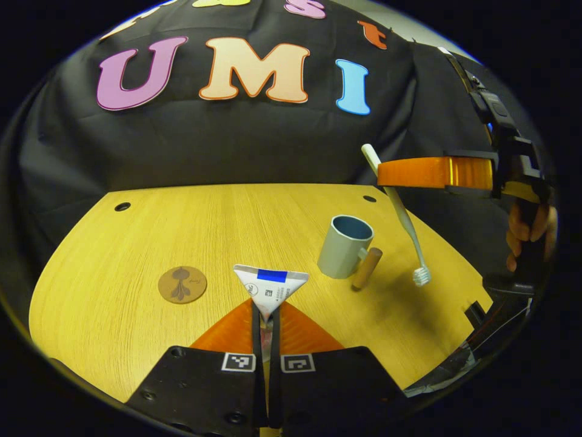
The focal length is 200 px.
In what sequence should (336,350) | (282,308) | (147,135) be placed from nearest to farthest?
1. (336,350)
2. (282,308)
3. (147,135)

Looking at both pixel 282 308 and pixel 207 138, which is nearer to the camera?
pixel 282 308

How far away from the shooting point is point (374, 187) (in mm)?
816

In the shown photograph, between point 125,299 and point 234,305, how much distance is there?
0.18 metres

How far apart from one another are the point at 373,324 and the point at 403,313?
0.07 meters

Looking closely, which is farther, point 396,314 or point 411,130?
point 411,130

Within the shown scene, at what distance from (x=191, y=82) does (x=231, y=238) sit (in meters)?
0.52

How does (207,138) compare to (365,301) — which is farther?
(207,138)

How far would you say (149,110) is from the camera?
1.205ft

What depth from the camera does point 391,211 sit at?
627 mm

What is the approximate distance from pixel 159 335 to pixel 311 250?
321 millimetres

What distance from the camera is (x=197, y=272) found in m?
0.29

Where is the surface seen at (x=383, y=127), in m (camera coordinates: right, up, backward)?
(0.400, 0.428, -0.667)

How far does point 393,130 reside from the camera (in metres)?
0.69

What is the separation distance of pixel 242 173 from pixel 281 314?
593 mm

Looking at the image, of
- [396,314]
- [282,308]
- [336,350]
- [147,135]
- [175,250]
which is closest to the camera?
[336,350]

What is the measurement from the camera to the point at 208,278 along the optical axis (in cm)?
28.4

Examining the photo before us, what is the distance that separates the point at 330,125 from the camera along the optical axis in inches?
23.55

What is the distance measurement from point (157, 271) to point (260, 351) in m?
0.30

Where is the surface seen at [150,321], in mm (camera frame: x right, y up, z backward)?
(-193, -166, -181)

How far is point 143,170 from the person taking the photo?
483 millimetres

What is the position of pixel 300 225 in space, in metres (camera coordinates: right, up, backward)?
(0.023, -0.019, -0.463)

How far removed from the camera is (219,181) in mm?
621
